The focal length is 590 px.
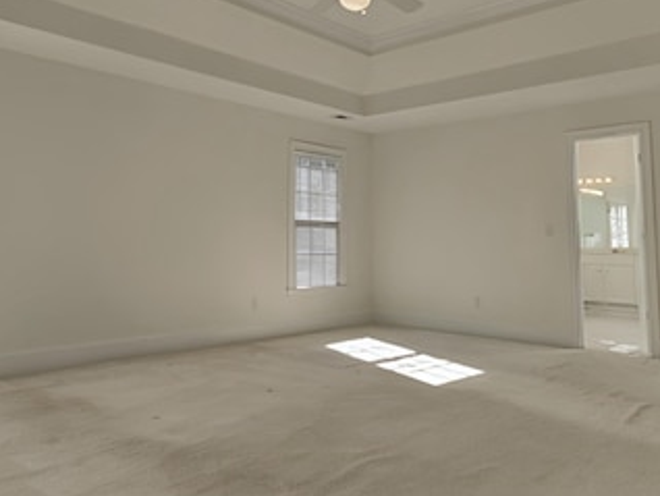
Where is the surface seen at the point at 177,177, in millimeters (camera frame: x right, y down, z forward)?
(-1472, -705, 5609)

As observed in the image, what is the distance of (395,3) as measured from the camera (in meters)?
3.64

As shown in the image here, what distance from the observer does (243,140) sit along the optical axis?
6163mm

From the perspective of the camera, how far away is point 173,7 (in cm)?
454

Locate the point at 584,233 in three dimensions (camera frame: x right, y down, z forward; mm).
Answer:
(4661, -317, 10747)

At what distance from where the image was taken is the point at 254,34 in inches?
202

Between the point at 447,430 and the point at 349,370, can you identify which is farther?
the point at 349,370

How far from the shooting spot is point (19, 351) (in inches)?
182

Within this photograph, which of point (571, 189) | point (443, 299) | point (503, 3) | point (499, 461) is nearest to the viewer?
point (499, 461)

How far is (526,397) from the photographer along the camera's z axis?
4086mm

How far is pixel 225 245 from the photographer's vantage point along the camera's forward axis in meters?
6.03

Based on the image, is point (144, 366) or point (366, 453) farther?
point (144, 366)

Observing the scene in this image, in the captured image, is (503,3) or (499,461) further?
(503,3)

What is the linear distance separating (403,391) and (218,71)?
3.16 metres

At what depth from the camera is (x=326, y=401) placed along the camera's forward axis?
396 cm

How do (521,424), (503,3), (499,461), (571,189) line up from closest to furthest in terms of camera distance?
1. (499,461)
2. (521,424)
3. (503,3)
4. (571,189)

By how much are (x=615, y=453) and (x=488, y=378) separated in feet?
5.30

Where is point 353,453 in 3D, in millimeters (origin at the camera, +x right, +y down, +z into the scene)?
(120, 1001, 3035)

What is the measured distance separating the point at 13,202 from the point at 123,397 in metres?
1.83

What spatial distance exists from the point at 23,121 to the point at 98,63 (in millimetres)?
760

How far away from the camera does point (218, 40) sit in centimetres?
505

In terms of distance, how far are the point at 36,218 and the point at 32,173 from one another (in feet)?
1.21

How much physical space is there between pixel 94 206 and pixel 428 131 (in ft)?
13.0
